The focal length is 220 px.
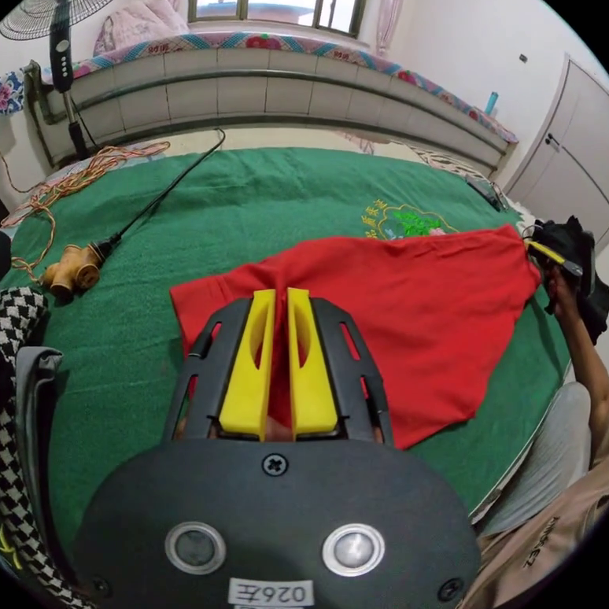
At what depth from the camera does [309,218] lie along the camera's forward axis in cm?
35.3

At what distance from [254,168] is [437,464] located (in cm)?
55.3

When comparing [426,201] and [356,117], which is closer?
[426,201]

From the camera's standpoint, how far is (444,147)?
4.091 ft

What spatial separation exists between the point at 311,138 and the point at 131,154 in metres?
0.512

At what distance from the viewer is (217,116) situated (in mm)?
744

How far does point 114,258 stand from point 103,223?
0.343 ft

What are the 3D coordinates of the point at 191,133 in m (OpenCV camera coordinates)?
(-0.325, -0.510, 0.483)

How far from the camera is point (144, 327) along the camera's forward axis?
21.3cm

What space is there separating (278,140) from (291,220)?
1.147ft

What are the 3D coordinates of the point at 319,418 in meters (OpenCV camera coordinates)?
(0.005, 0.036, 0.066)

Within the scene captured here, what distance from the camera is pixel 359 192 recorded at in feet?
1.375

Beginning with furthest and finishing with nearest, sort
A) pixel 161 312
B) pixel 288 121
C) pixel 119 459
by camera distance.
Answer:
pixel 288 121 → pixel 161 312 → pixel 119 459

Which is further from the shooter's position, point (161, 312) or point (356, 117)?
point (356, 117)

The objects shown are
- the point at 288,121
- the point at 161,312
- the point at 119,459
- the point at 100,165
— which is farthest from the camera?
the point at 288,121

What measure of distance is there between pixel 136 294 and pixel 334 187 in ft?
1.299

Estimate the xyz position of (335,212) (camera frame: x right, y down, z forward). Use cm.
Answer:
(5.7, -16.2, 37.4)

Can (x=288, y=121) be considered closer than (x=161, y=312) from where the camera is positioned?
No

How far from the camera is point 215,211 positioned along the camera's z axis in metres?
0.328

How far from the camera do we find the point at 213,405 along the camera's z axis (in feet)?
0.212

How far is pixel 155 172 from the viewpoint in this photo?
0.335 meters

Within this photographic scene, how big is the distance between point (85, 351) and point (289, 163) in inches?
19.18

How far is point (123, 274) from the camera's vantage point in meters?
0.239
